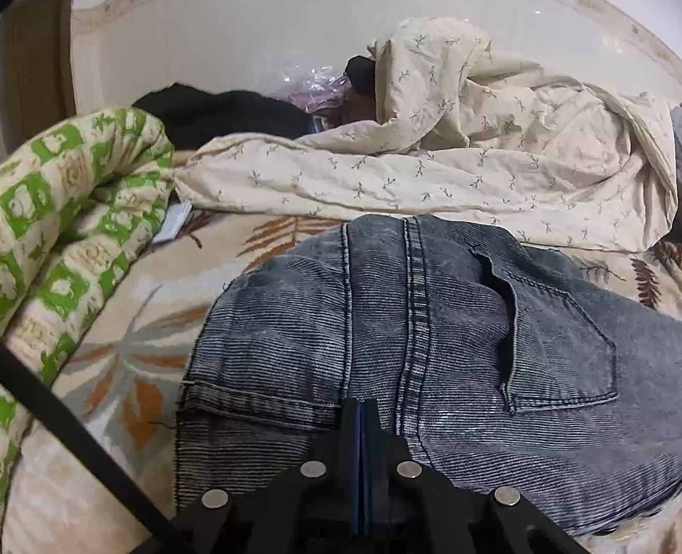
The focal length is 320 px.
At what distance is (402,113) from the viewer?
350mm

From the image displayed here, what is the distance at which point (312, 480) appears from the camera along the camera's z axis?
6.7 cm

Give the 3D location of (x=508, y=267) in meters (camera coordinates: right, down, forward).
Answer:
(0.112, -0.010, 0.190)

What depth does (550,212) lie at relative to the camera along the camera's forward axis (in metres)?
0.342

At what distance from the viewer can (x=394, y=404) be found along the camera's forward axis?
11.9 centimetres

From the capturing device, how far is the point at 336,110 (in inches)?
18.72

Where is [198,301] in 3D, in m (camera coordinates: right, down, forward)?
(-0.106, 0.015, 0.217)

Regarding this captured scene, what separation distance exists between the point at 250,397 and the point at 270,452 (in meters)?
0.022

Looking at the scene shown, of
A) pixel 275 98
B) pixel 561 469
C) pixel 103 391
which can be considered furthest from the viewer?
pixel 275 98

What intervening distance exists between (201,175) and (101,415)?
266 millimetres

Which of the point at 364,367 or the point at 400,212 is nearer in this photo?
the point at 364,367

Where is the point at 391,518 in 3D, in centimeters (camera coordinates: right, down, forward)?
(1.1, 5.6, 5.7)

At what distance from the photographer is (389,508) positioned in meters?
0.060

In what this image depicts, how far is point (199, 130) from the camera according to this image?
0.402m

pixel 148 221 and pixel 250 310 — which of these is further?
pixel 148 221

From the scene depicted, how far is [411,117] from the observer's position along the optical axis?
35.7cm

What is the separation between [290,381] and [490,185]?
37.0 cm

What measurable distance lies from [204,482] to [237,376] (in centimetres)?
4.3

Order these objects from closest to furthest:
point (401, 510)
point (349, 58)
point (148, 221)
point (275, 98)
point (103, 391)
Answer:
point (401, 510) < point (103, 391) < point (148, 221) < point (275, 98) < point (349, 58)

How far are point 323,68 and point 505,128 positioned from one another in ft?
1.096

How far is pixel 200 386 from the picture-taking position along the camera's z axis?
0.357 ft

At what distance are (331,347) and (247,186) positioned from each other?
0.826 feet
